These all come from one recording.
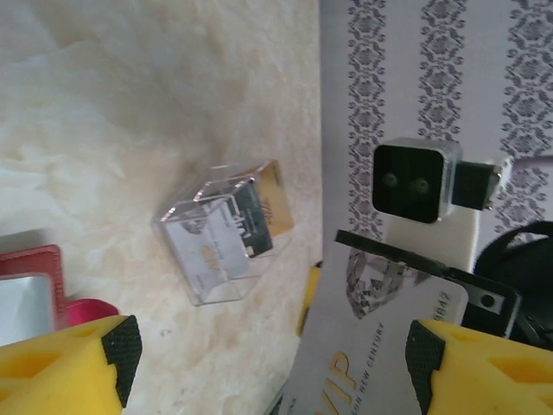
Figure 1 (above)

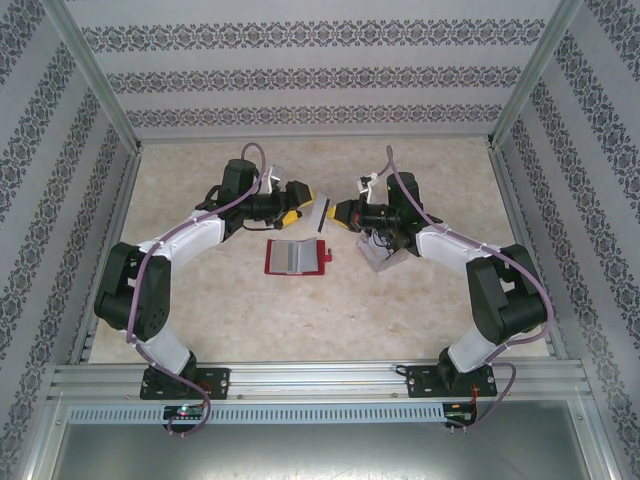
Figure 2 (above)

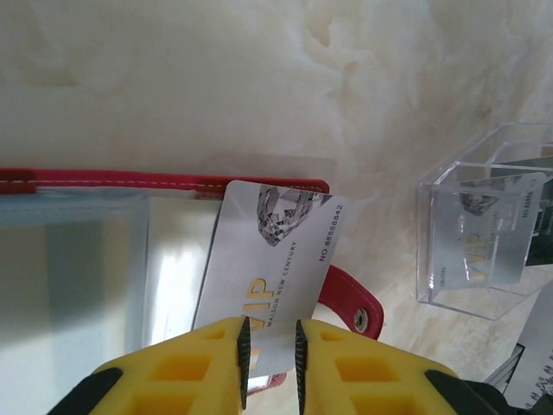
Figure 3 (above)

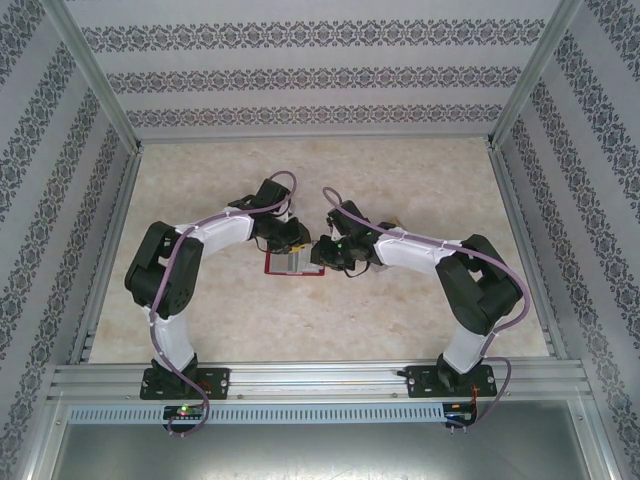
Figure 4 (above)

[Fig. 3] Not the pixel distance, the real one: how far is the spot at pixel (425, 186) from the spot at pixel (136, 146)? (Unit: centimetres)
16.2 cm

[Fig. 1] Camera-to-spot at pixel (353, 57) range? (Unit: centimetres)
66.8 cm

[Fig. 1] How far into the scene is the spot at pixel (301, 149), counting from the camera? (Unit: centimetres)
56.9 cm

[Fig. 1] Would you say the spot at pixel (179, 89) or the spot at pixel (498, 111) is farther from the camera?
the spot at pixel (498, 111)

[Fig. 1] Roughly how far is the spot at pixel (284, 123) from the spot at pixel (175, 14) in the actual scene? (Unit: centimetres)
23.7 cm

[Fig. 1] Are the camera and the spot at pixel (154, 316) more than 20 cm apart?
yes

